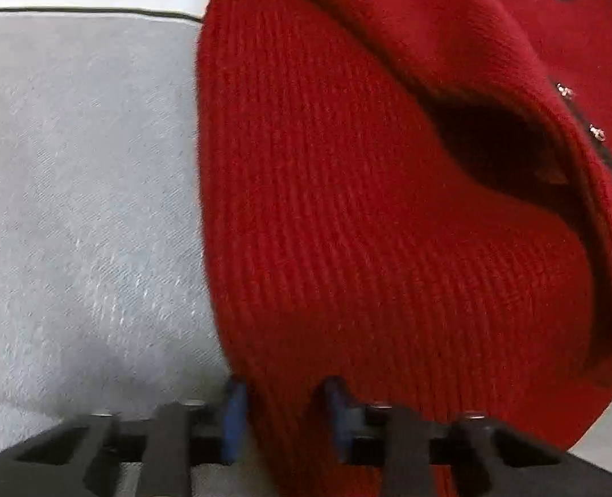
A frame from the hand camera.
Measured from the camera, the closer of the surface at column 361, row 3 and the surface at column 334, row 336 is the surface at column 334, row 336.
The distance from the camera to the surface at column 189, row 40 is 18.6 cm.
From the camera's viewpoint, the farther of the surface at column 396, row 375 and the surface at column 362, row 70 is the surface at column 362, row 70.
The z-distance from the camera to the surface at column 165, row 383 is 14.7 cm.
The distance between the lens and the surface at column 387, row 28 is 20.0 cm.
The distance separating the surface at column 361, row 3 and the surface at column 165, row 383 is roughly 20.7 cm.
